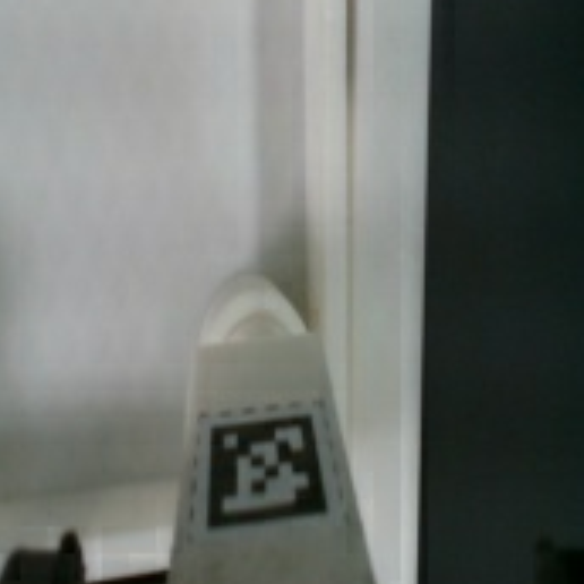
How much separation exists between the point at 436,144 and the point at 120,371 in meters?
0.11

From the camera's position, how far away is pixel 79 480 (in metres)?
0.15

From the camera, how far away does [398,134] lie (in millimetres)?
144

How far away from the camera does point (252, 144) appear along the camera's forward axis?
0.16 metres

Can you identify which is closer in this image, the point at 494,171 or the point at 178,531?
the point at 178,531

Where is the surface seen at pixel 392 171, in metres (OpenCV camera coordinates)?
(0.027, -0.018, 0.144)

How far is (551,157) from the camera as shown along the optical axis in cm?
18.3

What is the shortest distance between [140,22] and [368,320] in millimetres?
81

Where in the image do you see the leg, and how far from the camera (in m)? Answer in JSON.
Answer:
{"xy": [266, 473], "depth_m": 0.093}

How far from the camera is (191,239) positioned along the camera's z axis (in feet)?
0.52

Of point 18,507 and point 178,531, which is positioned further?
point 18,507

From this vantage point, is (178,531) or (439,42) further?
(439,42)

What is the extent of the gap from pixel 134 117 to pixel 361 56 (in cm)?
6.6

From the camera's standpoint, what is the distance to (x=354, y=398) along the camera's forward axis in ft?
0.48

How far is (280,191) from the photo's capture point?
0.16 m

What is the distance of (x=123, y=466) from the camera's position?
15.7 centimetres

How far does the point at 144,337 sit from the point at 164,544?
3.6cm

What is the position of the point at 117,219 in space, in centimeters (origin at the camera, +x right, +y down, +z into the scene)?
(-5.1, -1.2, 15.4)
